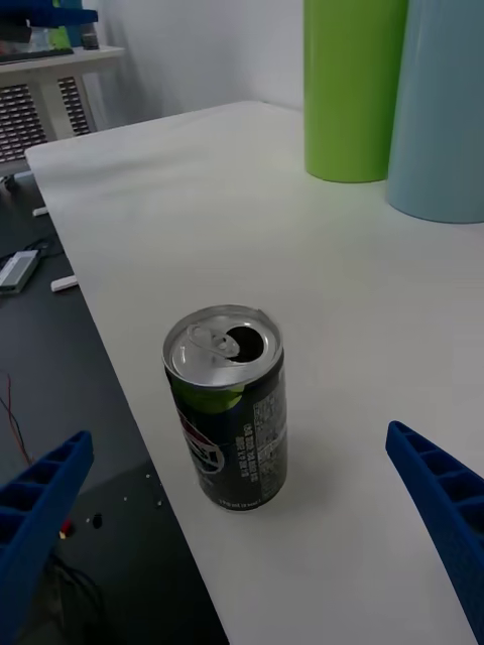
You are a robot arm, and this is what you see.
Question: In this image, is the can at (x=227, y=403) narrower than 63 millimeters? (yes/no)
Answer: Yes

